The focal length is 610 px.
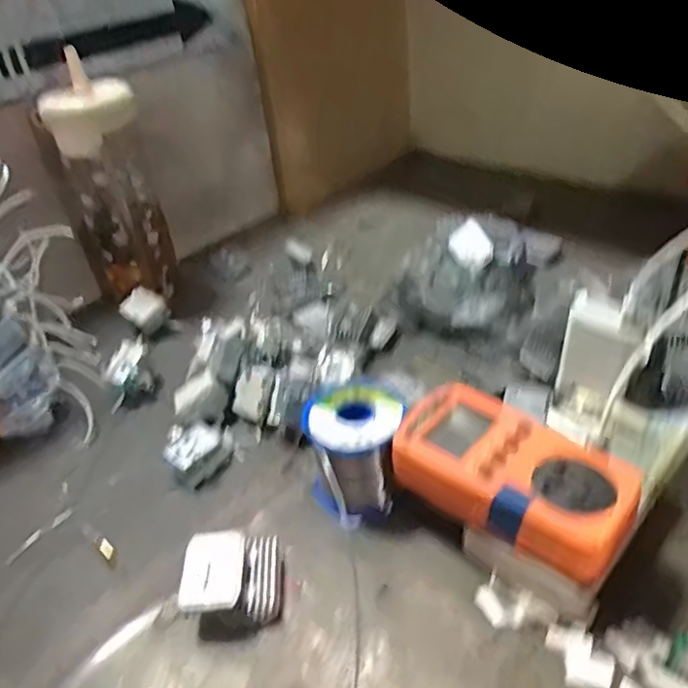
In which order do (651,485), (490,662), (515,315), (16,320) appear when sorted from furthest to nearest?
(515,315), (16,320), (651,485), (490,662)

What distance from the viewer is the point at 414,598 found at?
0.349 metres

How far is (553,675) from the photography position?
0.308 meters

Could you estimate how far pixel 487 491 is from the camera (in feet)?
1.075

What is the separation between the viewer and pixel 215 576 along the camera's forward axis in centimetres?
33.9

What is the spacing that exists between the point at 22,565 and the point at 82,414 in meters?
0.139

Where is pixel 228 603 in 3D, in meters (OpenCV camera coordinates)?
(-0.062, 0.141, 0.332)

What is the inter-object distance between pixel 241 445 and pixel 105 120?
0.299 meters

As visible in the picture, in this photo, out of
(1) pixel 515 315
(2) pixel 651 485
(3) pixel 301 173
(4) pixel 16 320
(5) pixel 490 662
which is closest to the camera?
(5) pixel 490 662

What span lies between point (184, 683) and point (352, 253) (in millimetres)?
419

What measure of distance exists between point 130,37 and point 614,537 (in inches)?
21.76

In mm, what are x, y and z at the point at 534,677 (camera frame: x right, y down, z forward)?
(96, 168, 308)

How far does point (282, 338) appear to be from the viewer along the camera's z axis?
52.4 centimetres

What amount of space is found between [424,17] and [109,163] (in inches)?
19.67

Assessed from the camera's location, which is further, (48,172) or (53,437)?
(48,172)

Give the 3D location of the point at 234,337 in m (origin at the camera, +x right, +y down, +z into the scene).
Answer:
(-0.083, -0.005, 0.465)

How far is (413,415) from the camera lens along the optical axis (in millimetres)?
372

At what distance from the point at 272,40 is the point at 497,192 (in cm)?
30.1

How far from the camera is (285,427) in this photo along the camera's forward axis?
447 millimetres

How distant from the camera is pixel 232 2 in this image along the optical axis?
627 millimetres

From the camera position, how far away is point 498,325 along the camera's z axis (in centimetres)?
50.8

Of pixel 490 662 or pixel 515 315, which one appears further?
pixel 515 315

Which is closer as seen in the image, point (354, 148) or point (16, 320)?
point (16, 320)
